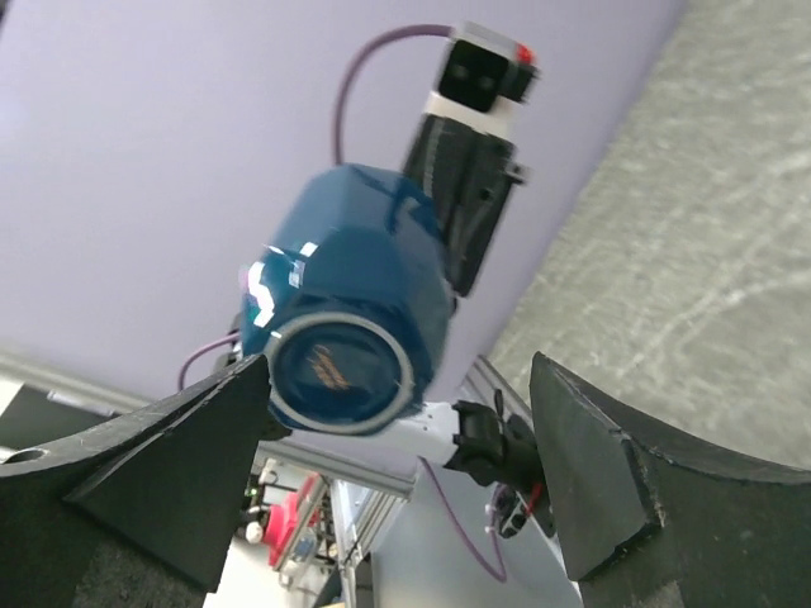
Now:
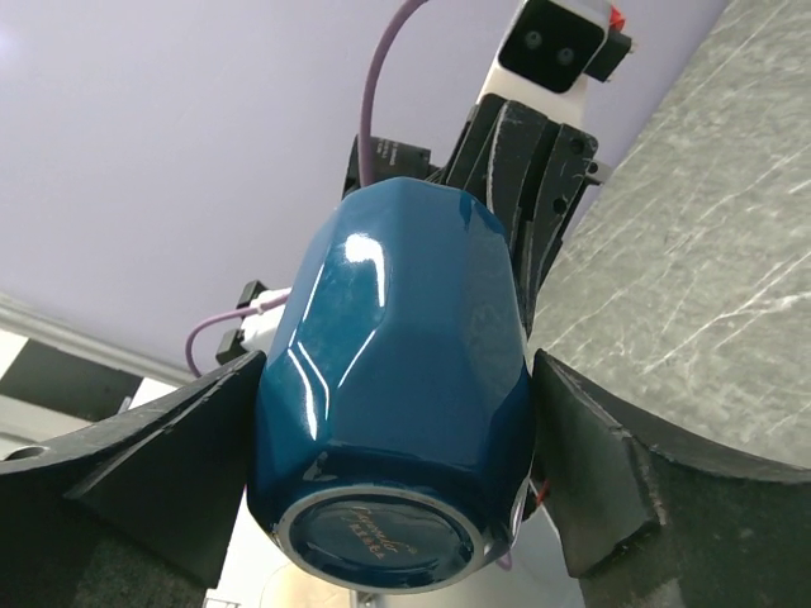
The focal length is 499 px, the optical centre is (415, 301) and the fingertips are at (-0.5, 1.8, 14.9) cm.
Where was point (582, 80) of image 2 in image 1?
[500, 101]
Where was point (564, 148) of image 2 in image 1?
[486, 151]
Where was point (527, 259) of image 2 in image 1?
[456, 231]
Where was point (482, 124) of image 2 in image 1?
[422, 136]
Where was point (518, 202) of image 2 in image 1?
[450, 191]
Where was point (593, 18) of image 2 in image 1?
[501, 52]
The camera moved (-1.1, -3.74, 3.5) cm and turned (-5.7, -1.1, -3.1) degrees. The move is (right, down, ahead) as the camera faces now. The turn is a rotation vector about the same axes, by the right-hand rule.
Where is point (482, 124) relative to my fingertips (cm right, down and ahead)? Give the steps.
Same point in image 1: (422, 136)
Lens distortion: small
Without the rotation = (422, 136) rotated by (5.7, 1.1, 3.1) degrees = (443, 80)
Parallax in y = 80 − 124 = -44 px
Pixels from centre = 80 − 301 = -221 px
Depth = (focal length × move down − pixels from centre × move ahead) / parallax = (499 × (-3.74) − (-221) × 3.5) / (-44) = (-1866.26 − (-773.5)) / (-44) = -1092.76 / (-44) = 24.8 cm
Right of the camera = (x − centre x) × depth / focal length = (482 − 415) × 24.8 / 499 = 3.3 cm
Down from the camera = (y − centre y) × depth / focal length = (124 − 301) × 24.8 / 499 = -8.8 cm
From the fingertips = (right, down, depth) − fingertips = (3.3, -8.8, 24.8) − (-0.5, 1.8, 14.9) = (3.8, -10.6, 9.9) cm
Between the fingers? no
